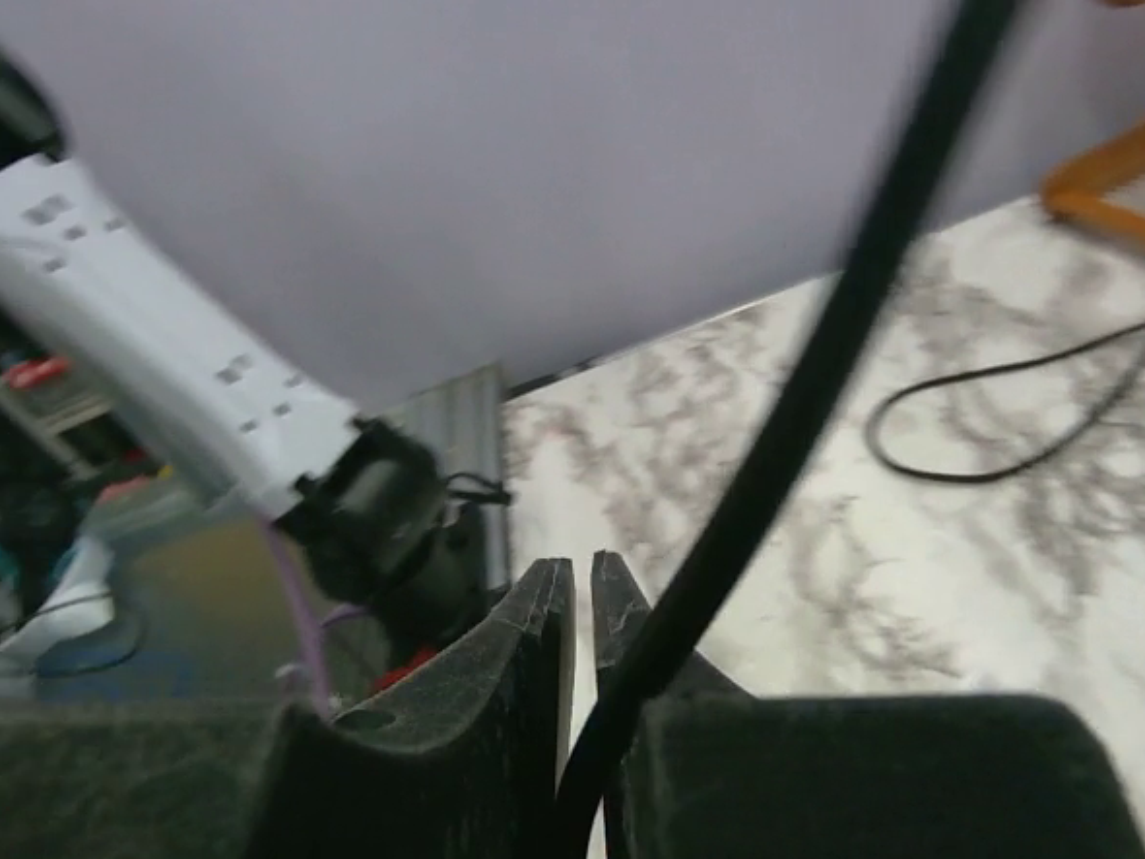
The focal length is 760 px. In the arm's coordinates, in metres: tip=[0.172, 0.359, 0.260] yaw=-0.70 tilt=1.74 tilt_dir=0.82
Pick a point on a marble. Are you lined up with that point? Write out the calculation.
Marble: at (1062, 580)
Going straight down, the gripper lands: below the image
Offset right in the image ≈ 0.166 m
Offset up in the image ≈ 0.152 m
Image right, in the arm's axes = (cos(yaw), sin(yaw)) = (cos(-0.70), sin(-0.70)) = (0.765, -0.644)
Image up, in the arm's axes = (-sin(yaw), cos(yaw)) = (0.644, 0.765)
Move = offset right · image right + offset up · image up = 0.166 · (0.765, -0.644) + 0.152 · (0.644, 0.765) = (0.225, 0.009) m
Target = tip + move = (0.172, 0.359) + (0.225, 0.009) = (0.397, 0.368) m
Distance to move = √(0.225² + 0.009²) = 0.225 m
Lined up (within 0.02 m)? 0.225 ≥ 0.02, so no
